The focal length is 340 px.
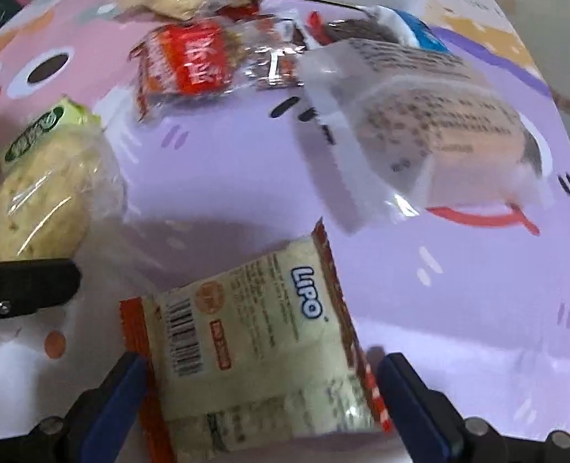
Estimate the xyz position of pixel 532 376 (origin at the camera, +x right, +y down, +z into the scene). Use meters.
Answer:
(0.115, 0.061, 0.112)

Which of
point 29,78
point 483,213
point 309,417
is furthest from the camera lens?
point 29,78

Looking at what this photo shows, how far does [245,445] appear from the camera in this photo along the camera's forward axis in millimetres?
86

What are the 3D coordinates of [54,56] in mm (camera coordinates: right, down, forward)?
(-193, -158, 212)

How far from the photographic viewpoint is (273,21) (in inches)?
7.31

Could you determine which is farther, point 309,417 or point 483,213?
point 483,213

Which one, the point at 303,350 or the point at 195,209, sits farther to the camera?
the point at 195,209

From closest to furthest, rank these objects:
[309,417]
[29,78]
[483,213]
[309,417] < [483,213] < [29,78]

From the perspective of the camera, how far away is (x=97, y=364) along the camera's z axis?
110 mm

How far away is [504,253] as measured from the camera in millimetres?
139

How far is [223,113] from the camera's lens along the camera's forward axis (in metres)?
0.170

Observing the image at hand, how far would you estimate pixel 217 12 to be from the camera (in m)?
0.186

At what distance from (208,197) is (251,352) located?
0.246 ft

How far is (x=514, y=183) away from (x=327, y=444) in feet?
0.464

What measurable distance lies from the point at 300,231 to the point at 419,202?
0.050 m

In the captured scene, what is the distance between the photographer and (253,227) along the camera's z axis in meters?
0.139

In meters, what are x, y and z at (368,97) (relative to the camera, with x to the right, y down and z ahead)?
(0.032, -0.051, 0.119)

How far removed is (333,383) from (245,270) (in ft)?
0.146

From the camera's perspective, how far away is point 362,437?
0.335 ft

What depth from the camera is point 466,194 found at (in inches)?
5.18

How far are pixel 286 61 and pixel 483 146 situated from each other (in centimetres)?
11.7

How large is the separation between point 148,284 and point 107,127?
10.2 centimetres

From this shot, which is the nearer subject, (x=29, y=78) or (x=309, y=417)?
(x=309, y=417)
